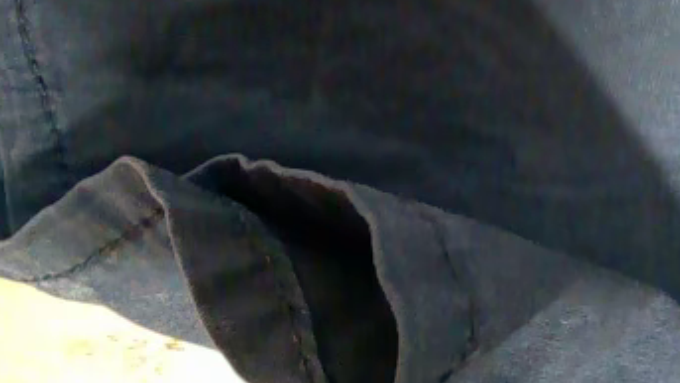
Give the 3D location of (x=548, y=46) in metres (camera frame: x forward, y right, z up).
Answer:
(0.128, 0.042, 0.029)

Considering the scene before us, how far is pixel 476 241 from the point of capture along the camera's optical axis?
0.452 feet

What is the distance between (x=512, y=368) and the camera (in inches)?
5.81

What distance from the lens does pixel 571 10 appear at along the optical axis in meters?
0.126

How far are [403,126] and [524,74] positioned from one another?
0.089 feet

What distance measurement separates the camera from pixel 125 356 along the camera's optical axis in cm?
14.1

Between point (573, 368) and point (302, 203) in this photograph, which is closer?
point (302, 203)

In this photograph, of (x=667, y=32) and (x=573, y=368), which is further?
(x=573, y=368)

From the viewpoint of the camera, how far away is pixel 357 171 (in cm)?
13.2

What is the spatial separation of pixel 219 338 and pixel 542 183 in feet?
0.248

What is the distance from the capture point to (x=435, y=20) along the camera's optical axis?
12.5 cm

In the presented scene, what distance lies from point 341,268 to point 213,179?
32mm

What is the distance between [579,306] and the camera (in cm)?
14.6

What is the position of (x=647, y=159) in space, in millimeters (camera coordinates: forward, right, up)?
(139, 69, 7)

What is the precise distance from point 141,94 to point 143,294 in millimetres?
40

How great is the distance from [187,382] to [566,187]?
9.4 cm

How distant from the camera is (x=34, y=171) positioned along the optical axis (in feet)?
0.402

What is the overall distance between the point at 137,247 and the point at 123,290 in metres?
0.011

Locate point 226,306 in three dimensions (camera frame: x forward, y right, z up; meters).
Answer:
(0.128, -0.022, -0.023)

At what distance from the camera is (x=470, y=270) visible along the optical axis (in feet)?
0.454
